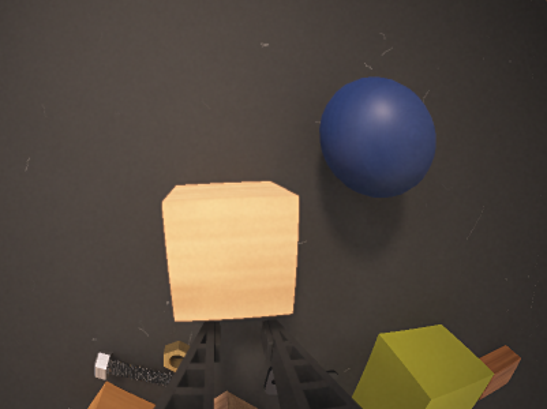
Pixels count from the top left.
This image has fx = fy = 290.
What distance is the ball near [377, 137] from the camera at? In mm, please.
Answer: 74 millimeters or so.
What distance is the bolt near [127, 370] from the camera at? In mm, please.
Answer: 100 millimeters or so.
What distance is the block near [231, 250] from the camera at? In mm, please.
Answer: 72 millimeters or so.
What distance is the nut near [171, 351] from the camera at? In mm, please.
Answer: 104 millimeters or so.
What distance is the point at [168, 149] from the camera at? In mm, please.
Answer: 96 millimeters or so.
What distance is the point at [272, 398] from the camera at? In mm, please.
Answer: 129 millimeters or so.
